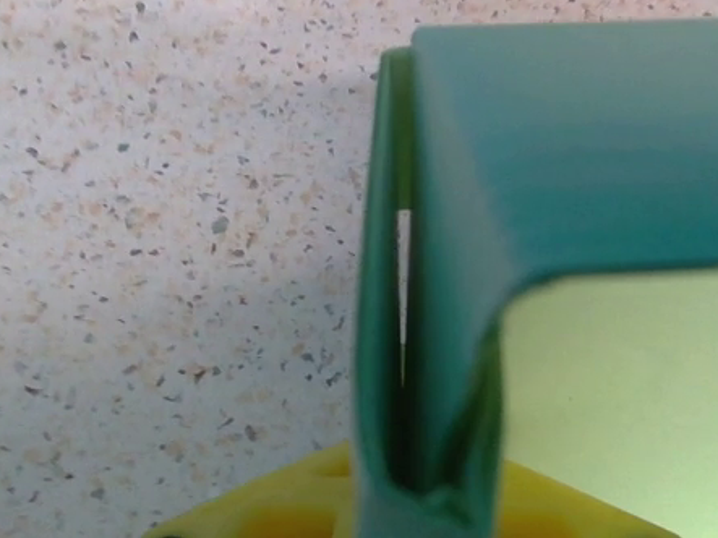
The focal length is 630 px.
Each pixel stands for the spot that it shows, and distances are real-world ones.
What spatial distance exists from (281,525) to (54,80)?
0.167m

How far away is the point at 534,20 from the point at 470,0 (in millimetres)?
21

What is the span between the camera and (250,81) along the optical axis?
18.5 centimetres

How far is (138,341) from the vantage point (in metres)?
0.157

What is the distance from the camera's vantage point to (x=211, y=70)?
0.616 ft

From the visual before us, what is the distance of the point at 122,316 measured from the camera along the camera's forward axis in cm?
16.0

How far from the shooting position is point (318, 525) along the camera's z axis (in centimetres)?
7.2

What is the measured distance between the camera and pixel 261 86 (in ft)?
0.605

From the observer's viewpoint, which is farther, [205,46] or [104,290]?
[205,46]

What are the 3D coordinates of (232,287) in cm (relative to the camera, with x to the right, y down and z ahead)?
(-3.1, 0.5, 16.1)

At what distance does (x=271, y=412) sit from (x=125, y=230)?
0.063 meters

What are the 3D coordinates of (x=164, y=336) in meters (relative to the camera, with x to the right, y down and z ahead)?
(-0.047, 0.016, 0.157)

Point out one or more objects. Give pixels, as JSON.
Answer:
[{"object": "paper box", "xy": [660, 130]}]

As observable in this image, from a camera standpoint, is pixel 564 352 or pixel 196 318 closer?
pixel 564 352

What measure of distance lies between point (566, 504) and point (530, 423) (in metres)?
0.018

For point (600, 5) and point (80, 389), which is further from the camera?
point (600, 5)

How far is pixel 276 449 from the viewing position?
145mm

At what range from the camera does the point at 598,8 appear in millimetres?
187
